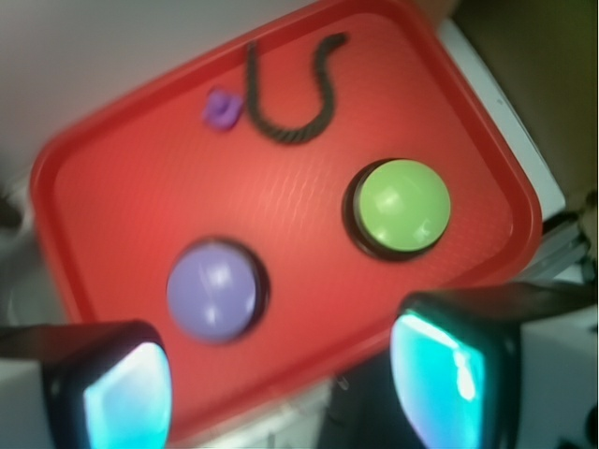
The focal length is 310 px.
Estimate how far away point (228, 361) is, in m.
0.26
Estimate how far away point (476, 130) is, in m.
0.27
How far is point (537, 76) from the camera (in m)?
0.25
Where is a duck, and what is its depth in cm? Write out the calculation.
Pixel: (223, 109)
Endpoints: (215, 128), (229, 93)
Apparent size = sqrt((229 - 215)^2 + (128 - 93)^2) = 38 px
Physical size ≈ 3.5 cm
Distance from the camera = focal length * physical size / apparent size = 310 * 3.5 / 38 = 28.6 cm
